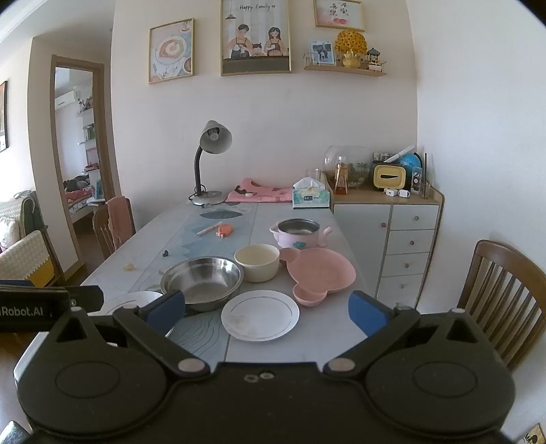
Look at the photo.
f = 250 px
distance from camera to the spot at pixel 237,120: 1291 millimeters
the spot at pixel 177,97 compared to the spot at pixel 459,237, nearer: the spot at pixel 459,237
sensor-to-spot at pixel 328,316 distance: 487 millimeters
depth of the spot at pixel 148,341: 63 millimeters
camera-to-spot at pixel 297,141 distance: 1330 millimeters
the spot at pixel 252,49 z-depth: 1105 millimeters
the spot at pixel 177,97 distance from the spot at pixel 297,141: 732 millimeters
